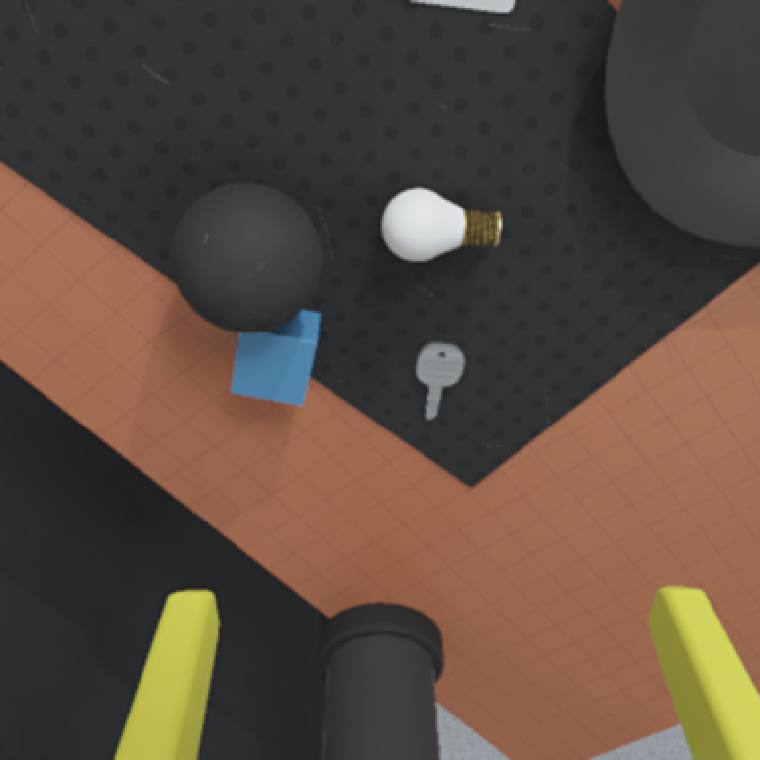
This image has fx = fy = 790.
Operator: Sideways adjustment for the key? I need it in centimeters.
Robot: I need to move sideways to line up with the key, and the move is 3 cm to the right.
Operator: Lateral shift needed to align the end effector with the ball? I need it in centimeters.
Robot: The lateral offset of the ball from the gripper fingertips is 6 cm to the left.
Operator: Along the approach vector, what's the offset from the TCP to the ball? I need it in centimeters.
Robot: Measured along the approach axis, the fingertips are short of the ball by 21 cm.
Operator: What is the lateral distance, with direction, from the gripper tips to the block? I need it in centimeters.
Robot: Measured sideways from the fingers, the position of the block is 6 cm to the left.
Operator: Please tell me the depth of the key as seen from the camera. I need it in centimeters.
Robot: The distance from the camera to the key is 42 cm.
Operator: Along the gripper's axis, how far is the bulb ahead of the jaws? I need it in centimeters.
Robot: The axial distance from the jaws to the bulb is 24 cm.
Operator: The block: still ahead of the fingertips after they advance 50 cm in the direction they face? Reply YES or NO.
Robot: NO.
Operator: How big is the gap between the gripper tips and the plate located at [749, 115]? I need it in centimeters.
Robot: Measured at the fingertips, my distance to the plate is 31 cm.
